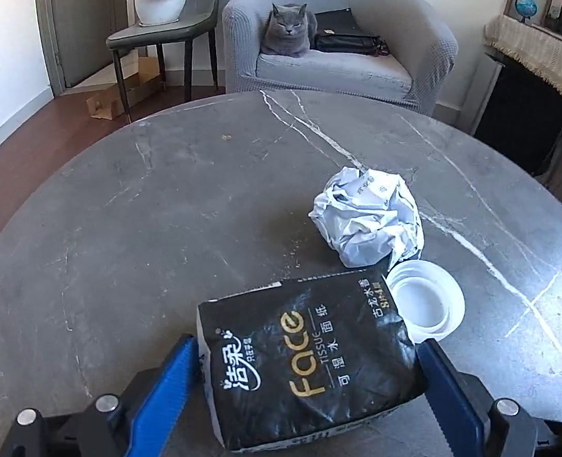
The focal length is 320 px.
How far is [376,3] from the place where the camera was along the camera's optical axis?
100.8cm

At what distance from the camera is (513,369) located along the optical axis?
11.1cm

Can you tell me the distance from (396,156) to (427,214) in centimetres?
6.3

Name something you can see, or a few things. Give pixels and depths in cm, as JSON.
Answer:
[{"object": "white lid", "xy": [427, 301], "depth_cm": 13.2}, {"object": "black tissue pack", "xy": [309, 368], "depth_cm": 9.5}, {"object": "round grey table", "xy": [103, 234], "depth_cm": 15.9}, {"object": "cat", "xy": [288, 31], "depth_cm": 78.6}, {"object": "crumpled paper ball", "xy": [369, 219], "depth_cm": 13.2}, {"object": "armchair", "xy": [432, 49], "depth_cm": 73.7}]

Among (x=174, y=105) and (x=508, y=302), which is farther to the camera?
(x=174, y=105)

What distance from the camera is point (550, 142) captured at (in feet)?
3.485

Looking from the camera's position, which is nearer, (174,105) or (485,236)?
(485,236)

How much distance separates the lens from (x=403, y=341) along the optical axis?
100mm

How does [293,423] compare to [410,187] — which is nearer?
[293,423]

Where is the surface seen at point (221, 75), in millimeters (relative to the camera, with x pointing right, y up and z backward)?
(-319, 802, -1502)

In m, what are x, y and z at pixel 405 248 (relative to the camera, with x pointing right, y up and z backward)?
(0.055, -0.008, -0.131)

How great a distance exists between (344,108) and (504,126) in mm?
1329

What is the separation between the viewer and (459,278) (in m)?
0.148

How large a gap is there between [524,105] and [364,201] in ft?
4.795

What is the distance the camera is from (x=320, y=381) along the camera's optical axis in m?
0.092

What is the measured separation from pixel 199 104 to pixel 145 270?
0.596 feet

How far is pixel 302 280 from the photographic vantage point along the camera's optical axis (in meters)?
0.119

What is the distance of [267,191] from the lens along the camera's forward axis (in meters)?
0.186
